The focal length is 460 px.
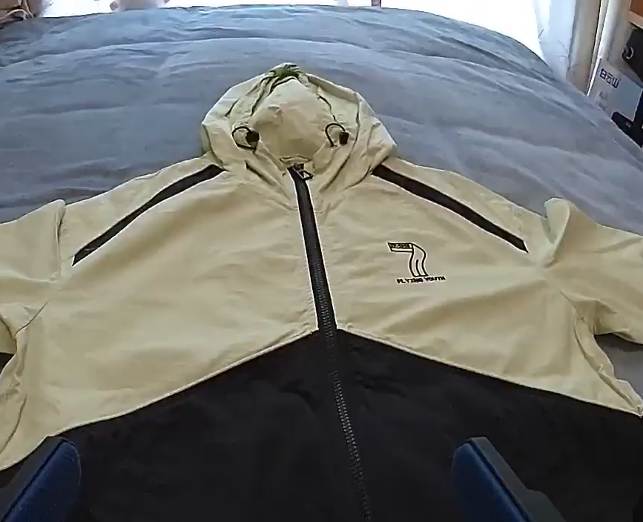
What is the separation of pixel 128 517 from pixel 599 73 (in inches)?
66.48

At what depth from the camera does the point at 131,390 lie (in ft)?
0.976

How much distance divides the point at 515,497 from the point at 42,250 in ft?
1.485

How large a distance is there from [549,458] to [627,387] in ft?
0.409

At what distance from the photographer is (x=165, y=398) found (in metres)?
0.297

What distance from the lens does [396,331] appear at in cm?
37.6

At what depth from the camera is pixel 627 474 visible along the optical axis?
0.275m

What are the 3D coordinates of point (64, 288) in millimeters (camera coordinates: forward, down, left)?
(354, 20, 224)

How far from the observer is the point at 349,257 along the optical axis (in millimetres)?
441

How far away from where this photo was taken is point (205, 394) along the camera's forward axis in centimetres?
30.5

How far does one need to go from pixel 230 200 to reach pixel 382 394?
26.3 centimetres

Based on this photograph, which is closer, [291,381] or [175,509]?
[175,509]

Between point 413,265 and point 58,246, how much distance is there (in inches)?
14.14

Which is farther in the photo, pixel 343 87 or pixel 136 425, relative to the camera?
pixel 343 87

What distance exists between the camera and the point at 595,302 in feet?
1.328

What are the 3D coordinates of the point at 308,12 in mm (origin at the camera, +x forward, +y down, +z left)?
(1109, -674, 14)

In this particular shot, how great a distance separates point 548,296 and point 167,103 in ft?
1.964

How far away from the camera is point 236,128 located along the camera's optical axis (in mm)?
554

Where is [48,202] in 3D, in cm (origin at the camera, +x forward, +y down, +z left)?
(47.5, -7.8, 32.2)

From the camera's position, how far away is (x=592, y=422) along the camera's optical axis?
31.0 cm

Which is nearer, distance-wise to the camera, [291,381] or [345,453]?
[345,453]

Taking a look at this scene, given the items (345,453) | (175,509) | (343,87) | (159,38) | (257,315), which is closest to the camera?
(175,509)

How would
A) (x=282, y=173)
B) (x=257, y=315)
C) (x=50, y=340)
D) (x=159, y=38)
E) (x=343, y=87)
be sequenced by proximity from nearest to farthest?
(x=50, y=340)
(x=257, y=315)
(x=282, y=173)
(x=343, y=87)
(x=159, y=38)
